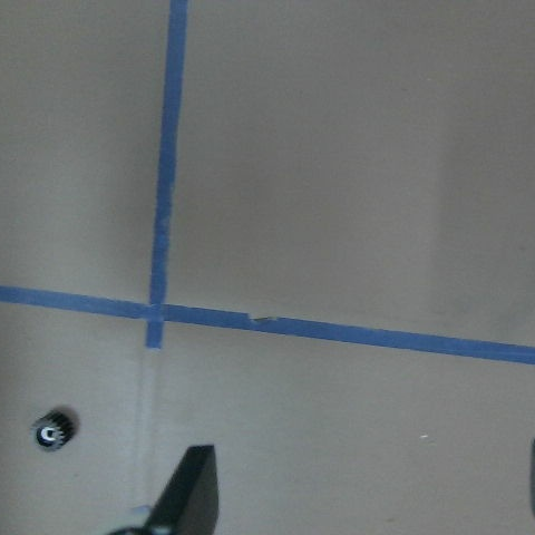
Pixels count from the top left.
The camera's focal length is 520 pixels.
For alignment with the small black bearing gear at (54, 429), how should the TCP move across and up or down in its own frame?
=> left: 7.1 inches and down: 2.1 inches
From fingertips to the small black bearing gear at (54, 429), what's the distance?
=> 9.4 inches
